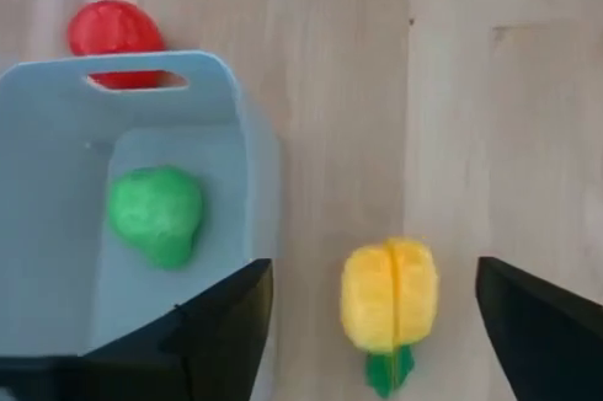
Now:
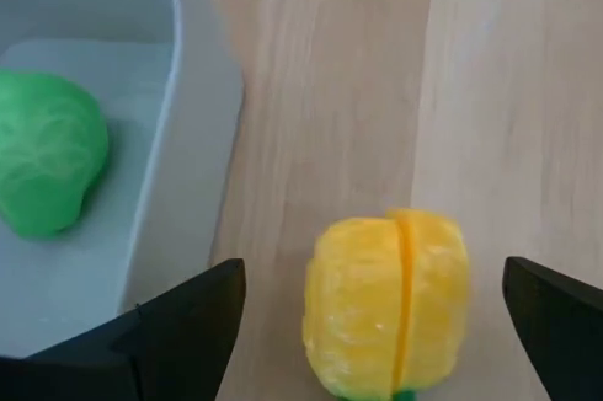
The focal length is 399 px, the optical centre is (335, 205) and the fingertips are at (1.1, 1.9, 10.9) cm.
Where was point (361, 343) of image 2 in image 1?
[373, 321]
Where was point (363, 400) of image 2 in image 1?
[378, 352]
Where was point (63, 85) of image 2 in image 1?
[177, 176]
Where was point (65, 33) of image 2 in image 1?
[159, 125]
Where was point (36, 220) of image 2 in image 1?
[169, 259]
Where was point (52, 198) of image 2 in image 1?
[177, 246]
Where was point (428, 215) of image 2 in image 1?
[408, 245]
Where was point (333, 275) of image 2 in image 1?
[354, 285]
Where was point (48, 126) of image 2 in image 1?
[175, 206]
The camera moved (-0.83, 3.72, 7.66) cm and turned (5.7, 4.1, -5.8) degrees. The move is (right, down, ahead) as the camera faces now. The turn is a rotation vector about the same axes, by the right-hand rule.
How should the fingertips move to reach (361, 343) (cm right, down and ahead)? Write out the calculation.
In image 1: (373, 321)
Lens distortion: small
Corrected for the turn = (373, 321) rotated by (-5.7, -4.1, 5.8) degrees = (331, 367)
Disparity in x = 331 - 361 = -30 px
Pixels from centre = 331 - 335 = -4 px
Depth = (focal length * move right - pixels from centre * move ahead) / disparity = (399 * (-0.83) - (-4) * 7.66) / (-30) = (-331.17 - (-30.64)) / (-30) = -300.53 / (-30) = 10.0 cm
Right of the camera = (x - centre x) * depth / focal length = (361 - 335) * 10.0 / 399 = 0.7 cm
Down from the camera = (y - centre y) * depth / focal length = (343 - 205) * 10.0 / 399 = 3.5 cm
From the fingertips = (right, down, depth) - fingertips = (0.7, 3.5, 10.0) - (1.1, 1.9, 10.9) = (-0.4, 1.6, -0.9) cm
Between the fingers? maybe
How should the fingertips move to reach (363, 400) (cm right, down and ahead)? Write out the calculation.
In image 1: (378, 352)
Lens distortion: small
Corrected for the turn = (378, 352) rotated by (-5.7, -4.1, 5.8) degrees = (333, 401)
Disparity in x = 333 - 363 = -30 px
Pixels from centre = 333 - 335 = -2 px
Depth = (focal length * move right - pixels from centre * move ahead) / disparity = (399 * (-0.83) - (-2) * 7.66) / (-30) = (-331.17 - (-15.32)) / (-30) = -315.85 / (-30) = 10.5 cm
Right of the camera = (x - centre x) * depth / focal length = (363 - 335) * 10.5 / 399 = 0.7 cm
Down from the camera = (y - centre y) * depth / focal length = (400 - 205) * 10.5 / 399 = 5.1 cm
From the fingertips = (right, down, depth) - fingertips = (0.7, 5.1, 10.5) - (1.1, 1.9, 10.9) = (-0.4, 3.2, -0.4) cm
Between the fingers? no
